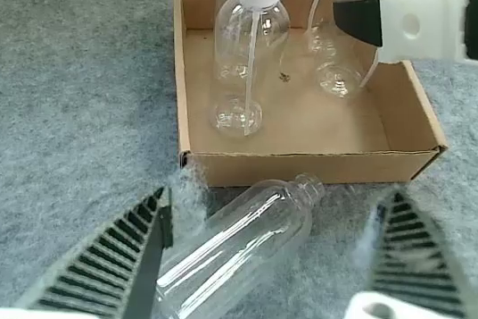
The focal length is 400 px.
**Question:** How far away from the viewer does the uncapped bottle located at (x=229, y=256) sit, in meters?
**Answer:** ~0.233 meters

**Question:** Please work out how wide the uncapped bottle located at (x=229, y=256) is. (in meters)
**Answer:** ~0.047 meters

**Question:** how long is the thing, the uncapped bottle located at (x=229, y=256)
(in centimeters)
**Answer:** ~12.6 centimeters

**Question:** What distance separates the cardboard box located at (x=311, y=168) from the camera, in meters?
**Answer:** ~0.242 meters

